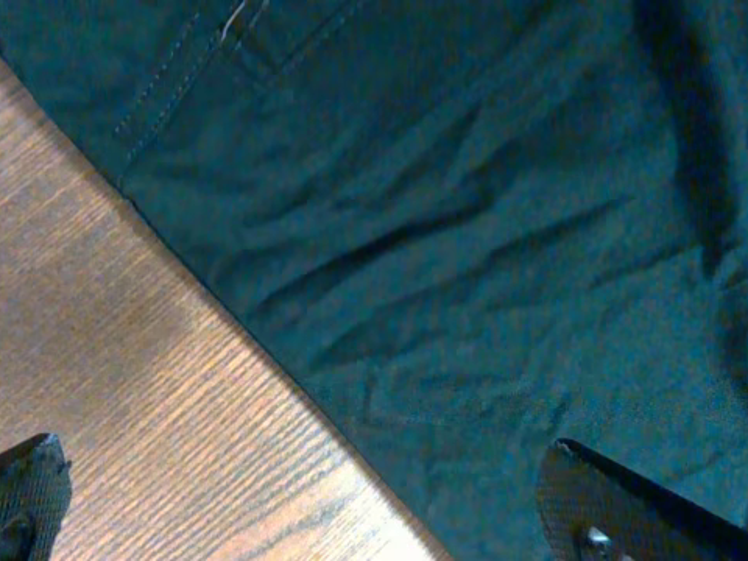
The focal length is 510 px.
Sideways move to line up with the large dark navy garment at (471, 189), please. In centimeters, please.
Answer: Right 6.8 centimeters
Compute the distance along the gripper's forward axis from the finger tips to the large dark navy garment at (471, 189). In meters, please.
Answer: 0.131 meters
